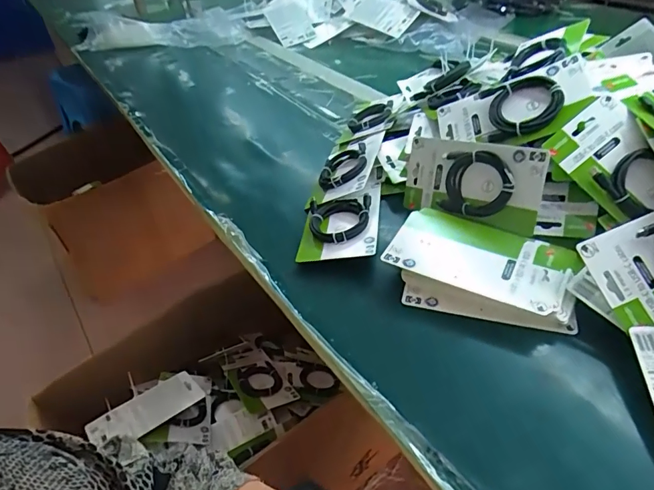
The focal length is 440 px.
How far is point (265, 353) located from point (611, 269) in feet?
2.266

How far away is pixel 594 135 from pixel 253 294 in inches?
22.73

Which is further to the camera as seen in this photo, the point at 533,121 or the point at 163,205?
the point at 163,205

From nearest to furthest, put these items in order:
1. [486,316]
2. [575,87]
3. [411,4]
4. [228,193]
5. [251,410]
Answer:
[486,316] < [575,87] < [228,193] < [251,410] < [411,4]

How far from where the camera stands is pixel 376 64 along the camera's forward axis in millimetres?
1105

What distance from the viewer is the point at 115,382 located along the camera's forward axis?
848mm

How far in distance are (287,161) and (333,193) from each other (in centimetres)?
21.4

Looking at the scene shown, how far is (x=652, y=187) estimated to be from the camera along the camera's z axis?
0.469 metres

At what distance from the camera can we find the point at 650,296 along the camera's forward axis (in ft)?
1.401

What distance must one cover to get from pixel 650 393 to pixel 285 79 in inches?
36.22

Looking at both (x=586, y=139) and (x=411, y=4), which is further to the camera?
(x=411, y=4)

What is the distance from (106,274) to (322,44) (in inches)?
41.80

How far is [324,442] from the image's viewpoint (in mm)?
688

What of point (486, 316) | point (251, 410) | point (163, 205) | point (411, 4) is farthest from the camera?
point (163, 205)

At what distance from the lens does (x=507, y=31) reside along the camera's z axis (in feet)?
3.977

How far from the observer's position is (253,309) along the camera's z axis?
0.833 m

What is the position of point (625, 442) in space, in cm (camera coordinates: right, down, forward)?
(25.1, 16.6, 37.1)

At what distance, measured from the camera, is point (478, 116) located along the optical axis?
0.591 meters

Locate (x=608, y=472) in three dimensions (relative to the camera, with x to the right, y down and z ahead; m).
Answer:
(0.229, 0.186, 0.360)

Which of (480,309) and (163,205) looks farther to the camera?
(163,205)

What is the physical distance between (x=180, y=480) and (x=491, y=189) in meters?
0.446

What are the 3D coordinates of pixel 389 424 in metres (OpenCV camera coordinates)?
(0.056, 0.162, 0.399)

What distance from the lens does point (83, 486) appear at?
0.834 ft
